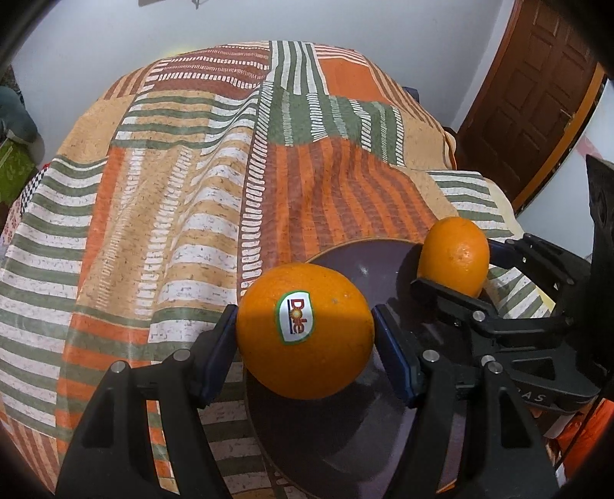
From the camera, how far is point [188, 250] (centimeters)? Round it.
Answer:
approximately 14 cm
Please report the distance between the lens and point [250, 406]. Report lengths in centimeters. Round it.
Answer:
approximately 11 cm
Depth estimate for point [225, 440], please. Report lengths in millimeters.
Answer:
approximately 93 mm
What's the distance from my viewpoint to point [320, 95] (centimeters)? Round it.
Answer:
approximately 29 cm
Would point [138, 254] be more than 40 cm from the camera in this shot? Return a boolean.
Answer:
false
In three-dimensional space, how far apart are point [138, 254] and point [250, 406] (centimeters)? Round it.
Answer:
approximately 14 cm
